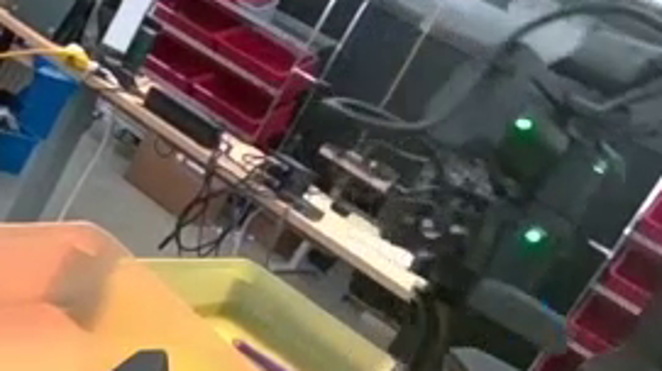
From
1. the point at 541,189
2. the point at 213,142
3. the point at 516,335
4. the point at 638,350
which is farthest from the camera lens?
the point at 213,142

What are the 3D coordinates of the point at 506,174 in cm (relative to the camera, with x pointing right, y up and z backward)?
(10.8, 0.6, -51.5)

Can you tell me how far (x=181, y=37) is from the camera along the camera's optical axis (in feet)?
17.16

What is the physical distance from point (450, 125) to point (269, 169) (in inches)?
74.02

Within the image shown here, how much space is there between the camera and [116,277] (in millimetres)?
555

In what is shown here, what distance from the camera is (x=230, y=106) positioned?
5171 mm

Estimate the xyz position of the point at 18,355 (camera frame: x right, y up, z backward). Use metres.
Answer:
(-0.205, -0.111, -0.491)

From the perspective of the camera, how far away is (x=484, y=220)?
0.52 metres

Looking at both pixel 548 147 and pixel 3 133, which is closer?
pixel 548 147

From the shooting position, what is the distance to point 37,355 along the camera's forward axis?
0.51 metres

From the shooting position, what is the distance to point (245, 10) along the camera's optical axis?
5134mm

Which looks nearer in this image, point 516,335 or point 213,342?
point 516,335

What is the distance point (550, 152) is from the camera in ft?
1.67

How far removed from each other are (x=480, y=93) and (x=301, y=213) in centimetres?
168.8

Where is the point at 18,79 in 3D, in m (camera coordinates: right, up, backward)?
(-1.303, 0.443, -3.205)

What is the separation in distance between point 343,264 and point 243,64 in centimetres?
324.7

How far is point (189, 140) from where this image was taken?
7.532 feet

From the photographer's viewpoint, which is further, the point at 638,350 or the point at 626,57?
the point at 638,350

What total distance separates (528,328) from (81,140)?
2.77 m

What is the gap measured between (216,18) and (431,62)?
1423 millimetres

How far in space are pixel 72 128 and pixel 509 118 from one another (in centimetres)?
269.9

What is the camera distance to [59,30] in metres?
2.68

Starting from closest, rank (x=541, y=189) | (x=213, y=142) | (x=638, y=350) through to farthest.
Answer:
1. (x=541, y=189)
2. (x=638, y=350)
3. (x=213, y=142)
